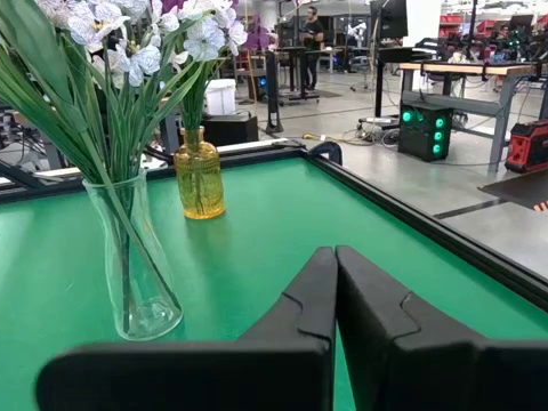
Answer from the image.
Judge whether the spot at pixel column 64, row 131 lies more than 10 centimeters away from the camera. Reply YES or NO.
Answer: YES.
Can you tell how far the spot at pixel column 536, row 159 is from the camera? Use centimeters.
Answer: 290.1 centimeters.
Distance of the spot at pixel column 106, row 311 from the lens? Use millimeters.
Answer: 357 millimeters.
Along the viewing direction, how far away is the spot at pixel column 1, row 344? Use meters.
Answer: 0.324 meters.
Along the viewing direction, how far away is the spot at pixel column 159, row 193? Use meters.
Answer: 0.656 meters.
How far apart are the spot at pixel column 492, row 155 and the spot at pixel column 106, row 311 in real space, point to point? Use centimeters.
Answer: 346.4 centimeters.
